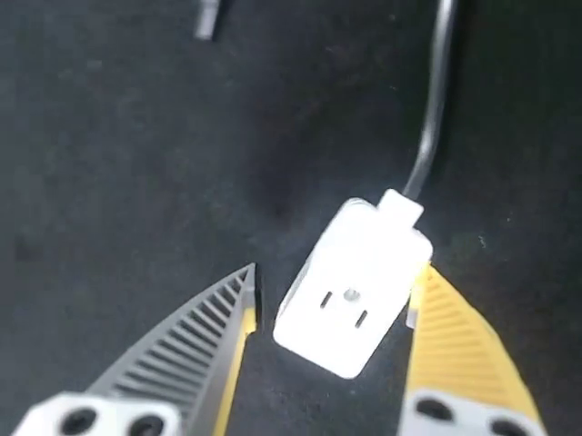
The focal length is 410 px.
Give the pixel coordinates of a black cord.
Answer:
(435,110)

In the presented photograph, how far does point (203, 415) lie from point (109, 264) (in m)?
0.086

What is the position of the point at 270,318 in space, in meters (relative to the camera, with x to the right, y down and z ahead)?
(-0.004, 0.037, 0.145)

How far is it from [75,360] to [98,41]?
4.67 inches

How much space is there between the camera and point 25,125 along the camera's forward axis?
137mm

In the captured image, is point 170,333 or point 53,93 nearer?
point 170,333

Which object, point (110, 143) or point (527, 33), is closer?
point (527, 33)

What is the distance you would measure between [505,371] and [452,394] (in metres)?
0.013

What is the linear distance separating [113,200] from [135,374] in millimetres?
74

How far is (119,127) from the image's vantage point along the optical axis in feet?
0.437

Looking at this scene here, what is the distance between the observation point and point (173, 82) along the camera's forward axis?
127mm

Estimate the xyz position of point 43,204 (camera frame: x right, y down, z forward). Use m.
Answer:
(-0.083, -0.003, 0.145)

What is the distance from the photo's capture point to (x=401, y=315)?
139 millimetres

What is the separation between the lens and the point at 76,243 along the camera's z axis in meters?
0.147

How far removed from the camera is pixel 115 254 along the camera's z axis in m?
0.146

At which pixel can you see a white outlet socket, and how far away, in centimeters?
(351, 295), 11.7 centimeters

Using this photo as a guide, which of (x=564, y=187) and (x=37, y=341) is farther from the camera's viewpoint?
(x=37, y=341)

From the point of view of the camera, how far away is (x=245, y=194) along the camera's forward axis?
134 mm

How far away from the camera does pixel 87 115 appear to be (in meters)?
0.133
